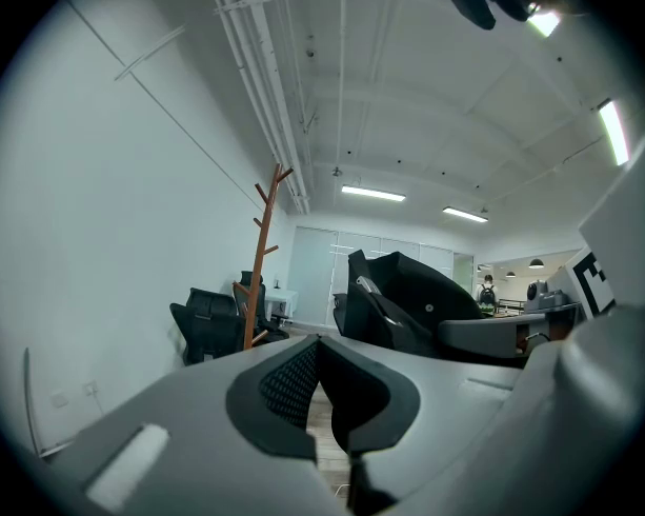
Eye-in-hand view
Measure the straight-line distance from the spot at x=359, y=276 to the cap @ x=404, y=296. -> approx 0.06 m
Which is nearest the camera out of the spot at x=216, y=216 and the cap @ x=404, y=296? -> The cap @ x=404, y=296 is closest.
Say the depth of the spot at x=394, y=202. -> Around 3.80 m.
